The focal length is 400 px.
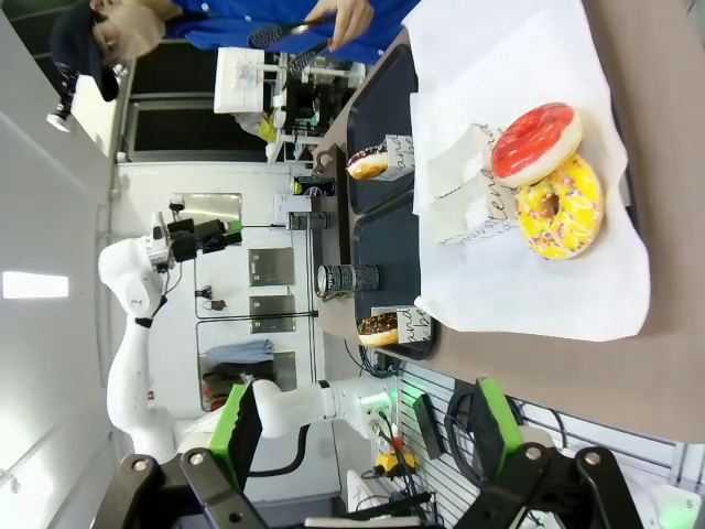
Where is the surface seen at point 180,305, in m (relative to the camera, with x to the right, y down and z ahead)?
(-1.998, 0.386, 4.301)

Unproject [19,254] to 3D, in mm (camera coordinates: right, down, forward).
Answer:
(-2547, -139, 2273)

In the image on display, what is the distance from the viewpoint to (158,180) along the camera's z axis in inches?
166.00

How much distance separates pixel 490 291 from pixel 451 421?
0.455 meters

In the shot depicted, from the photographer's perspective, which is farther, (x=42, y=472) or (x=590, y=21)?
(x=42, y=472)

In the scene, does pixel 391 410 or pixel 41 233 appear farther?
pixel 41 233

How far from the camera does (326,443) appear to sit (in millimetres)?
4625

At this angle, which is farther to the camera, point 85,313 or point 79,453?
point 85,313

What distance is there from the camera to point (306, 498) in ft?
14.893

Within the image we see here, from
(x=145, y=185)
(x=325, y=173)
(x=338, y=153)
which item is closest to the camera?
(x=338, y=153)

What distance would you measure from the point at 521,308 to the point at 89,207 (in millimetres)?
4333

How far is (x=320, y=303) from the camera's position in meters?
1.245

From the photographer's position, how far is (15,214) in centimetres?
221.8

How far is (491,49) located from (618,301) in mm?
313

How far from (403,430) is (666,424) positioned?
85.9 centimetres

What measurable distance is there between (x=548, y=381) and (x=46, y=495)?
11.701 ft

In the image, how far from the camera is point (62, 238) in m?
2.949

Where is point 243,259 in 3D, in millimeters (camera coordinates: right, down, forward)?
(-1286, -150, 4575)

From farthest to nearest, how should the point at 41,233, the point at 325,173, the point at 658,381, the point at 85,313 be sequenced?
the point at 85,313 > the point at 41,233 > the point at 325,173 > the point at 658,381

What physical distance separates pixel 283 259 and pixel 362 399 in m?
3.807

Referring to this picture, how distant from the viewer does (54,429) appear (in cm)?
248.6

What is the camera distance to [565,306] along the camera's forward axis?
32.2 cm

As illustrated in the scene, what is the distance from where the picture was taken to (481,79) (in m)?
0.410
